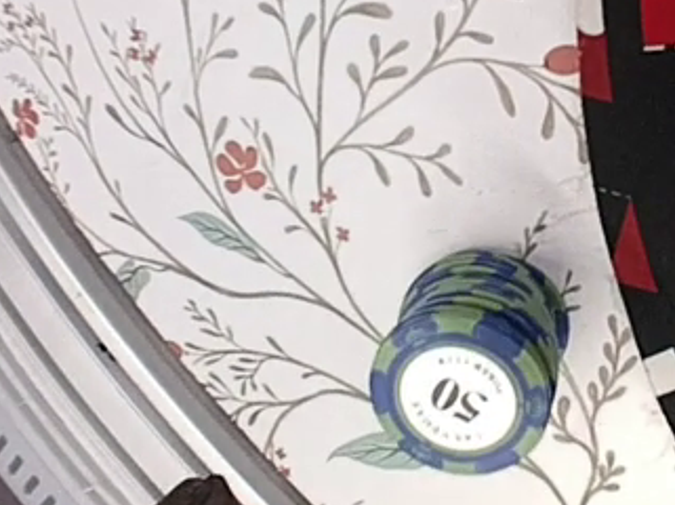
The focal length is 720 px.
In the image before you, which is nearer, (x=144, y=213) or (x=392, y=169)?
(x=392, y=169)

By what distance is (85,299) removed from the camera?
0.806 feet

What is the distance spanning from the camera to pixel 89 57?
8.59 inches

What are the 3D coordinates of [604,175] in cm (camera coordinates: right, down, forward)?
(6.3, -1.8, 16.1)

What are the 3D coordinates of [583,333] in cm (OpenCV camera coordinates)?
(6.3, 2.2, 17.7)

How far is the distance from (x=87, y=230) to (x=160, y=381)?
2.22 inches

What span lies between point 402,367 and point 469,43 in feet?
0.261

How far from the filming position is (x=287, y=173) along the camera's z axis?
0.199 meters

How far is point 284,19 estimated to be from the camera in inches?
7.35

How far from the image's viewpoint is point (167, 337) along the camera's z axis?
0.234 m

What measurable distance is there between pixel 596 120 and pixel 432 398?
0.075m

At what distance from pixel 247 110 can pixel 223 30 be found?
0.024 m

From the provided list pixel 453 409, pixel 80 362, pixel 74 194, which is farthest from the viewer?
pixel 80 362

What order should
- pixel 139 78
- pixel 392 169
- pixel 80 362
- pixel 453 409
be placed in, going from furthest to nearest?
pixel 80 362 > pixel 139 78 > pixel 392 169 > pixel 453 409

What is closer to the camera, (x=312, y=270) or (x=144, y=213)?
(x=312, y=270)

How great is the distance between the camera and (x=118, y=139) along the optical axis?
221mm

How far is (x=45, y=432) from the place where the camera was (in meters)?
0.276

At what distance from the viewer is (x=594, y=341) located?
177mm

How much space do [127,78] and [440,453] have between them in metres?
0.143

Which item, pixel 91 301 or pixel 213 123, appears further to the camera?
pixel 91 301

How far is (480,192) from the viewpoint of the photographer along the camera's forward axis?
17.7 cm

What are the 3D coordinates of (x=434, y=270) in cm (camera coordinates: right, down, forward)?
(2.4, 0.4, 17.5)

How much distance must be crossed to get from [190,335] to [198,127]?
6.7cm
